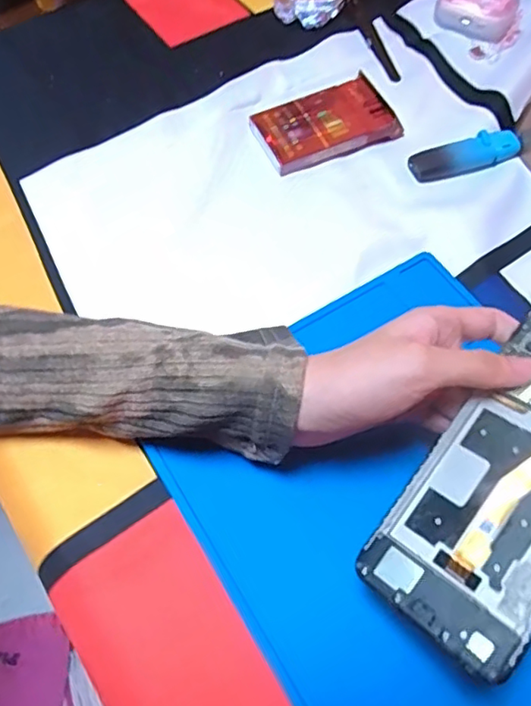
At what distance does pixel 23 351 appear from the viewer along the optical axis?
285mm

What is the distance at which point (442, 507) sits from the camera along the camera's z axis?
0.893 feet

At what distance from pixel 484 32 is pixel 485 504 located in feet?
1.411

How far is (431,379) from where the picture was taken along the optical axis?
26.0 cm

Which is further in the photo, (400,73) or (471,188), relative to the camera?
(400,73)

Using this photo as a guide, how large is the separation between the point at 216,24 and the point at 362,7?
0.129 m

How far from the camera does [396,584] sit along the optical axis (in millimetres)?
261

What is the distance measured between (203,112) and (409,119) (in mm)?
161

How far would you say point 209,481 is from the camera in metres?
0.329

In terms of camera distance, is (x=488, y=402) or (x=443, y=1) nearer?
(x=488, y=402)

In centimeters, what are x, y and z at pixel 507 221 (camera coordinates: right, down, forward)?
(17.1, -9.4, 42.3)

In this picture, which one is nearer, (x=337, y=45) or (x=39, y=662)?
(x=39, y=662)

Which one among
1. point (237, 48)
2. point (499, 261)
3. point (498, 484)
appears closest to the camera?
point (498, 484)

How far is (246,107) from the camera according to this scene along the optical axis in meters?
0.457

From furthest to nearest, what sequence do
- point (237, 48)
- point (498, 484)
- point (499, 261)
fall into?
point (237, 48), point (499, 261), point (498, 484)

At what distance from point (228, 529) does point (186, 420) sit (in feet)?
0.246

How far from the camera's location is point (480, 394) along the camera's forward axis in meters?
0.286

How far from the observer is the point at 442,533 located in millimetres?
268

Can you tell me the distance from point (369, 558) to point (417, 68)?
1.356 feet

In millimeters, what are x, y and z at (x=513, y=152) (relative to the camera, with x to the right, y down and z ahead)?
(185, -150, 444)

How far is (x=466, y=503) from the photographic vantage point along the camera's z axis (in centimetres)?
26.9

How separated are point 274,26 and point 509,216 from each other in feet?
0.889

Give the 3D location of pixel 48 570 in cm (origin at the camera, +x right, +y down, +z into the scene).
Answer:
(-11.3, 11.4, 30.7)
